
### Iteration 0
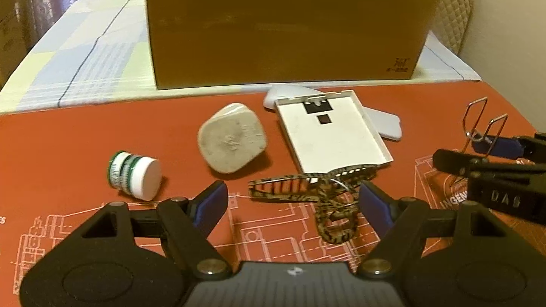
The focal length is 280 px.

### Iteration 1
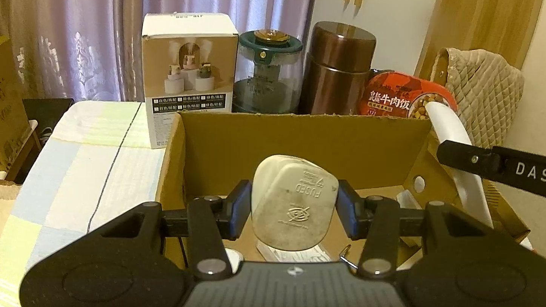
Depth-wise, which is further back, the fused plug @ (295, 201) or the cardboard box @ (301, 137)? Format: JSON {"value": "cardboard box"}
